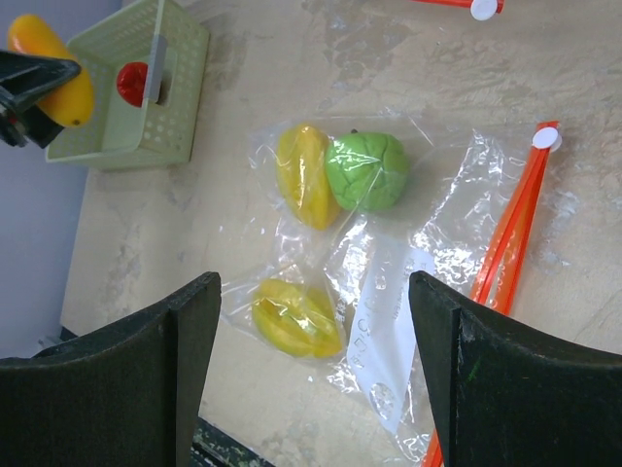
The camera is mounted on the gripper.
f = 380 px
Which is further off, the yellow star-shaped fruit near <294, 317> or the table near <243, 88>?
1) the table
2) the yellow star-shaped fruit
1) the table
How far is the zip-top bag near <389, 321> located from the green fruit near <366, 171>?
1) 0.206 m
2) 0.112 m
2) 0.112 m
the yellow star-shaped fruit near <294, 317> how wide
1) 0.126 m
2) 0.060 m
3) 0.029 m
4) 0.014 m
2) 0.060 m
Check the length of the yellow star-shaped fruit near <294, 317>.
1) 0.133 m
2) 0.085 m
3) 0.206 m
2) 0.085 m
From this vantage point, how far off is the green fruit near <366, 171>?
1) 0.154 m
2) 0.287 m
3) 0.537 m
2) 0.287 m
